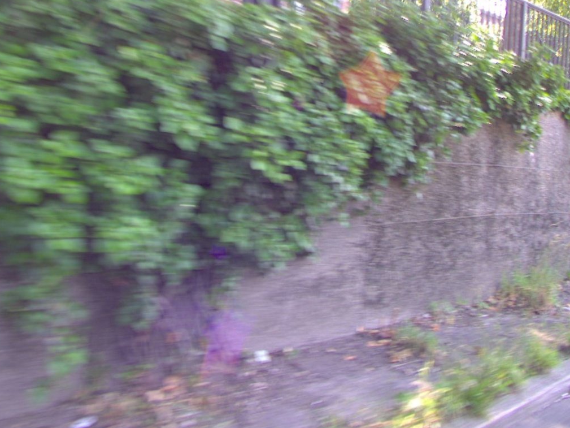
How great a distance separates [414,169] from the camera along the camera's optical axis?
468cm

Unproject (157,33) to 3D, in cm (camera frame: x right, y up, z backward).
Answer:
(-63, 86, -270)

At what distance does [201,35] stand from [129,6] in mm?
490

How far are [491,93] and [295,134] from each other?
111 inches

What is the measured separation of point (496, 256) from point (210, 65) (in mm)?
4135

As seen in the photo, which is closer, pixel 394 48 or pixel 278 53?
pixel 278 53

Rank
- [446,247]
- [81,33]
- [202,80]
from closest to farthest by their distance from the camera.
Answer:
[81,33], [202,80], [446,247]

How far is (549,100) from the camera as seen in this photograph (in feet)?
18.8

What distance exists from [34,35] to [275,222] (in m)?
1.85

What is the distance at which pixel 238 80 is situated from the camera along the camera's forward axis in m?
3.01

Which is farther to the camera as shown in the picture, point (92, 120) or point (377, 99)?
point (377, 99)

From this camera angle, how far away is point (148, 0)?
8.41 feet

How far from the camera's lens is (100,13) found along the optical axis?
2520mm

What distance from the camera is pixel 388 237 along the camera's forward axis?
188 inches

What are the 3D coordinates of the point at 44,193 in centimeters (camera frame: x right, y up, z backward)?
(-109, 9, -249)

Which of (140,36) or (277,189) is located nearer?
(140,36)

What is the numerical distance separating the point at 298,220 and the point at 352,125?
73cm

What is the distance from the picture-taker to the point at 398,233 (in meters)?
4.88

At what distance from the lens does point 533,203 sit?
6.60 m

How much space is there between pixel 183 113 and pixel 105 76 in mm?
399

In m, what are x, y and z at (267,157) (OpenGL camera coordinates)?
(-0.10, 0.29, -2.96)

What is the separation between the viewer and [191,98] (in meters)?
2.85

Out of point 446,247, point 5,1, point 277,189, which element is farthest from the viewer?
point 446,247
